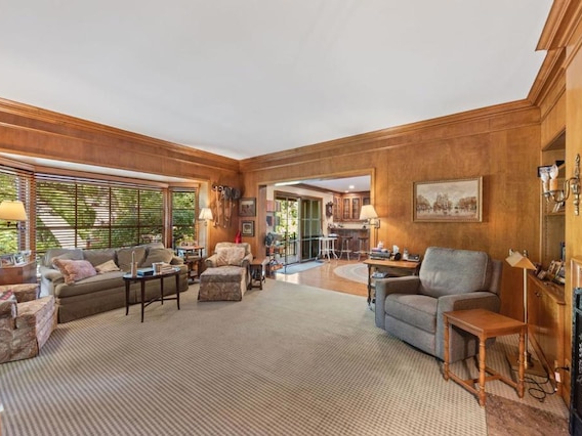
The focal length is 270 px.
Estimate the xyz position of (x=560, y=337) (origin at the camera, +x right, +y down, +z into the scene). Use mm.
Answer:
(2078, 922, 2173)

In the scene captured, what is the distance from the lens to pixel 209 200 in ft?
19.6

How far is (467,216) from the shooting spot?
150 inches

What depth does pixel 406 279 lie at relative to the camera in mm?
3284

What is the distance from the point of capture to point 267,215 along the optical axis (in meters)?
7.05

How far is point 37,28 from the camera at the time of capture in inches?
79.3

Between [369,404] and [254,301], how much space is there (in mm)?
2724

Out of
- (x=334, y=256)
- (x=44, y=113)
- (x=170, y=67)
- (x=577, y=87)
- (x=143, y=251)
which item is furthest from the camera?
(x=334, y=256)

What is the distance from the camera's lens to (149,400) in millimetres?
1998

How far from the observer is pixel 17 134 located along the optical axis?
3486 millimetres

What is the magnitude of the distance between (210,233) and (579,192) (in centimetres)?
560

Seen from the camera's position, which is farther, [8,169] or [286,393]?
[8,169]

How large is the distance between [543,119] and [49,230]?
293 inches

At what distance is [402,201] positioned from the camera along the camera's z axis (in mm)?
4371

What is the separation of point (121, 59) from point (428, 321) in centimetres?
375

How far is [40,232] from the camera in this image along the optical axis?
4547 mm

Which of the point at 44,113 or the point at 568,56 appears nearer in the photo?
the point at 568,56

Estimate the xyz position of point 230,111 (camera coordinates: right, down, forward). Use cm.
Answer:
(-82, -143, 362)

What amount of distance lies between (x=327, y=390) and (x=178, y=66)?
124 inches

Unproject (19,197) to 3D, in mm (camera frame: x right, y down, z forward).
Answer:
(-4353, -335, 4237)

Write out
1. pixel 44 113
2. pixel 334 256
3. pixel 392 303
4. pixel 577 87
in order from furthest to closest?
pixel 334 256
pixel 44 113
pixel 392 303
pixel 577 87

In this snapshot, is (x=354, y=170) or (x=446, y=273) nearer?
(x=446, y=273)

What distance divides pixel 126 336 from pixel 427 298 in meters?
3.43
